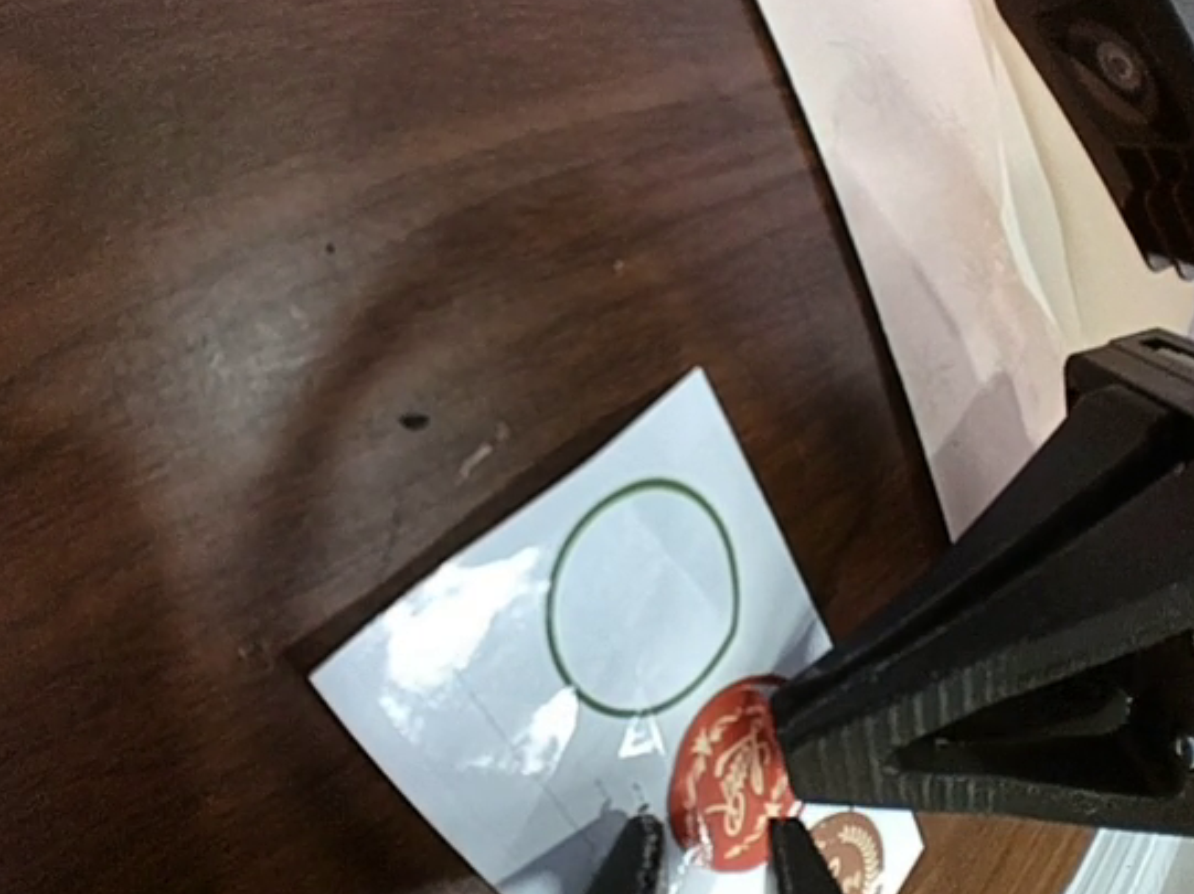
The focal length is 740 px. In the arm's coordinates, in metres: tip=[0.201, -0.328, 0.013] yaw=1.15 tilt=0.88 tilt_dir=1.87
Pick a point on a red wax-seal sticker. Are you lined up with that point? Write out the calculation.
Red wax-seal sticker: pixel (729, 784)
Where the gripper would land if lowered vertically: (679, 833)
Offset right in the picture: about 0.010 m
Offset up in the picture: about 0.005 m
Picture right, in the arm's axes = (cos(yaw), sin(yaw)) = (cos(1.15), sin(1.15)) = (0.408, 0.913)
Picture up, in the arm's axes = (-sin(yaw), cos(yaw)) = (-0.913, 0.408)
Move = offset right * picture right + offset up * picture up = 0.010 * (0.408, 0.913) + 0.005 * (-0.913, 0.408) = (0.000, 0.011) m
Goal = tip + move = (0.201, -0.328) + (0.000, 0.011) = (0.201, -0.317) m
Length of the move = sqrt(0.000^2 + 0.011^2) = 0.011 m
Lined up (within 0.02 m)? 0.011 < 0.02, so yes
